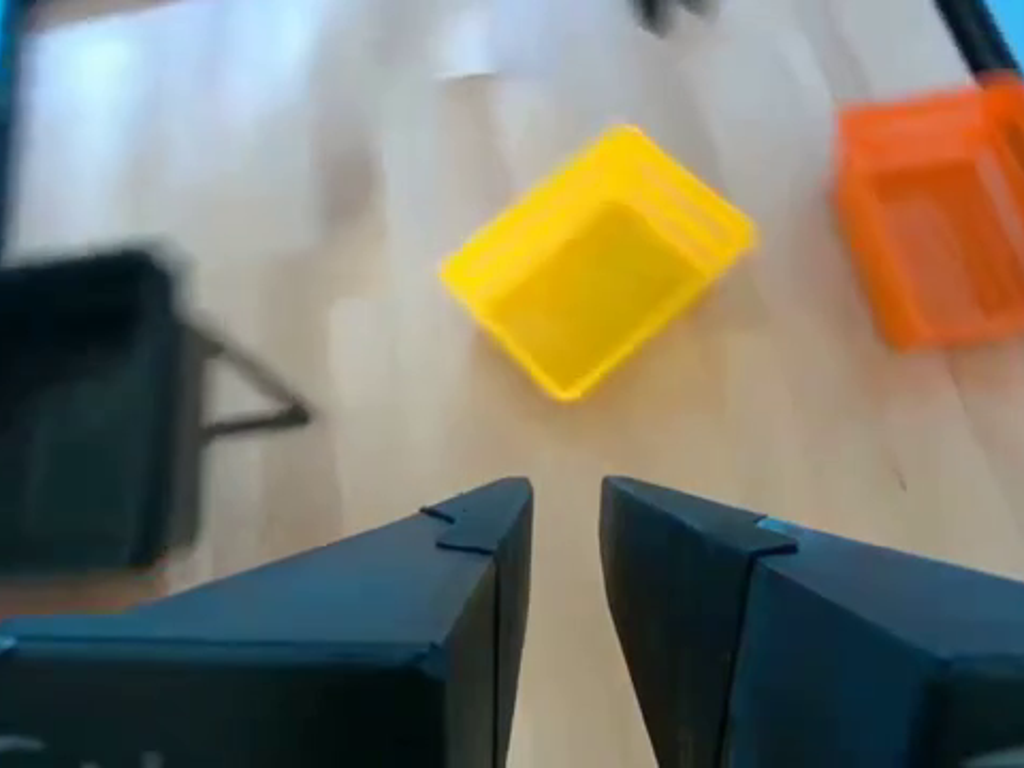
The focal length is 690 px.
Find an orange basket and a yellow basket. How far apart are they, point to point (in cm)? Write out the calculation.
Orange basket: pixel (988, 259), depth ≈ 44.2 cm
Yellow basket: pixel (594, 259), depth ≈ 46.8 cm
Gap in the image plane ≈ 25.2 cm
Depth gap = 46.8 - 44.2 = 2.6 cm
Straight-line distance = √(gap in the image plane² + depth gap²) = √(25.2² + 2.6²) = 25.3 cm
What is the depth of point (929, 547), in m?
0.382
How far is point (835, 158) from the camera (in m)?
0.486
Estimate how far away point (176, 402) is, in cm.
26.0
